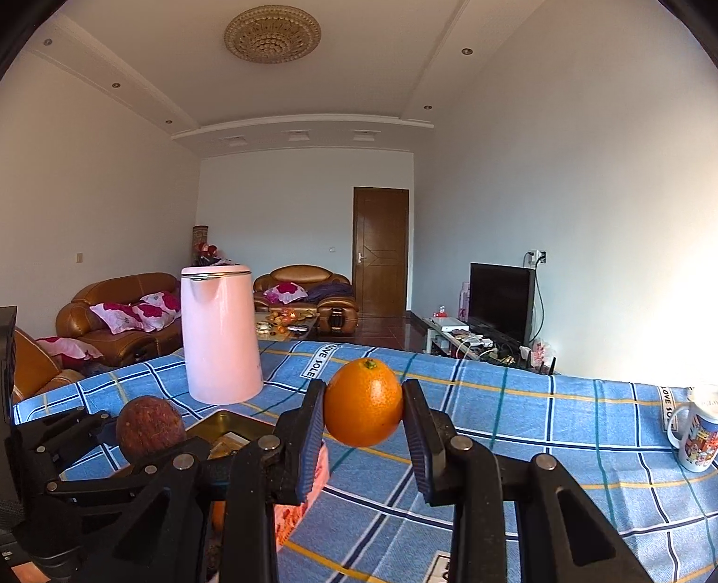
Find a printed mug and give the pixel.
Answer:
(703, 428)

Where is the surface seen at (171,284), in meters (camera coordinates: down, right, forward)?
(-0.122, -2.310, 3.010)

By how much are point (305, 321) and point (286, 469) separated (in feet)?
8.78

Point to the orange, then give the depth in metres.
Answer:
(363, 403), 0.098 metres

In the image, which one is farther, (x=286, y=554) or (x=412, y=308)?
(x=412, y=308)

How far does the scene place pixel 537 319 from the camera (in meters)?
1.49

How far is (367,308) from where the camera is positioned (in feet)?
14.92

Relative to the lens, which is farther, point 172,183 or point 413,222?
point 413,222

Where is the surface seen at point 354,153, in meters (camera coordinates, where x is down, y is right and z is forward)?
(-2.208, -0.074, 4.238)

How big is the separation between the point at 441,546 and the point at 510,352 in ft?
5.05

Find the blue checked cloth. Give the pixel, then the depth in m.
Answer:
[523, 435], 0.294 m

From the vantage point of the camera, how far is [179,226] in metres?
3.64

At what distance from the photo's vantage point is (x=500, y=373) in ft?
1.27

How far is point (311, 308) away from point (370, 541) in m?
3.08

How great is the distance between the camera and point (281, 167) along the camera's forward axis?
163.32 inches

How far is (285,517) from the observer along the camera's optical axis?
0.17 m

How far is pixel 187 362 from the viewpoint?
40.1cm

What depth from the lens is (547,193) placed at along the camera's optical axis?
4.523 ft

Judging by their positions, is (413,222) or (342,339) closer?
(342,339)

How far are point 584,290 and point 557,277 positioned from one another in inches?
9.18
